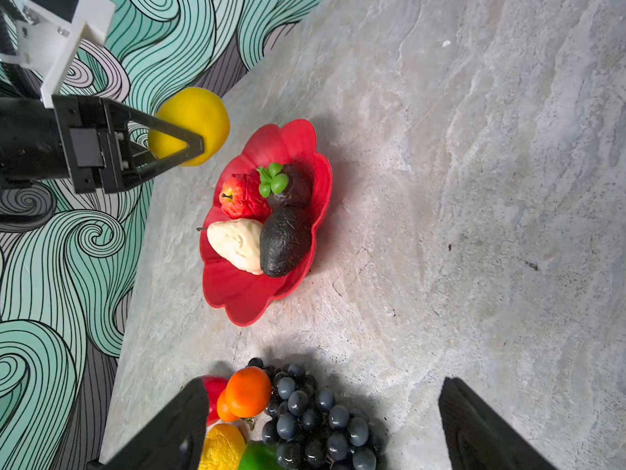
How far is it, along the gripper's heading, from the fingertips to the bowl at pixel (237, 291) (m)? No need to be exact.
0.25

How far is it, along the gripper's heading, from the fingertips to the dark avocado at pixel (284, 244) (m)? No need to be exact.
0.21

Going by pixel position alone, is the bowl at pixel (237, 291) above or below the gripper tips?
above

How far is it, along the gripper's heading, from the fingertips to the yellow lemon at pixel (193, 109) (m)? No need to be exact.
0.22

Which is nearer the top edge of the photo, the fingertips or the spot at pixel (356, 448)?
the fingertips

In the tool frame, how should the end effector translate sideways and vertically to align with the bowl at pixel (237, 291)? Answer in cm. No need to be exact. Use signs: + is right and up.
[-11, -15]

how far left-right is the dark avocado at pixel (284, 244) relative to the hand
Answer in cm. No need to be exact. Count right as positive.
-4

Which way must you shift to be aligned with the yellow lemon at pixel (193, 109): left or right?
left

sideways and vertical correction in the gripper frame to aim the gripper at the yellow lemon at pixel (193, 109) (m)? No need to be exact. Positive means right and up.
[-0.12, 0.07]

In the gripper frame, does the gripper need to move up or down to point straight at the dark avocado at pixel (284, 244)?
down

